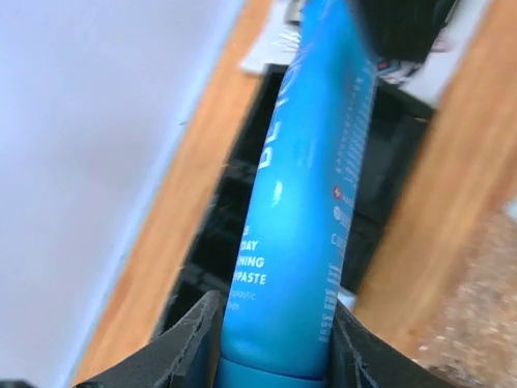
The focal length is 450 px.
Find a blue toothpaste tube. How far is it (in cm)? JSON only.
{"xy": [269, 384], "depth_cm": 10.0}
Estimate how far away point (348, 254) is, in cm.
41.9
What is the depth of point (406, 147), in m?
0.42
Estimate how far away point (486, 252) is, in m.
0.39
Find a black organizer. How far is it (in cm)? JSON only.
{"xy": [401, 112], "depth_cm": 43.1}
